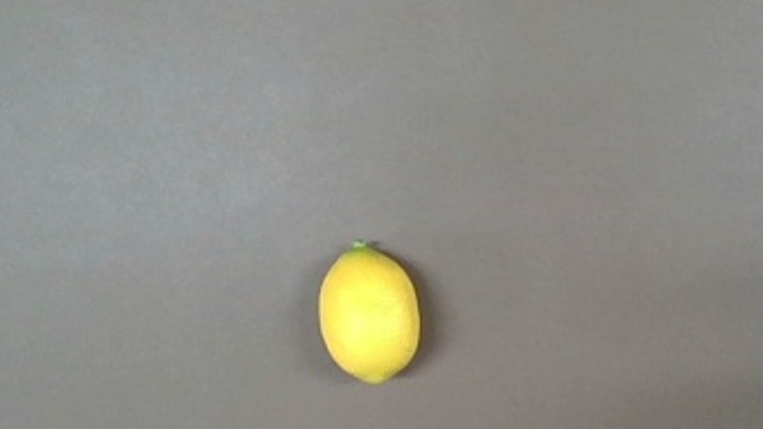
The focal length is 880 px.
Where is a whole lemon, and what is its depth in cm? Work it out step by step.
Pixel: (366, 292)
Edges: (369, 244), (369, 380)
Span in the image = 380 - 244 = 136 px
Actual span ≈ 8.4 cm
Distance = focal length * actual span / span in the image = 880 * 8.4 / 136 = 54.4 cm
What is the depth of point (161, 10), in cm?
54.5
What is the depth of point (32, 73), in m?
0.549
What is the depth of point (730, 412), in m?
0.596
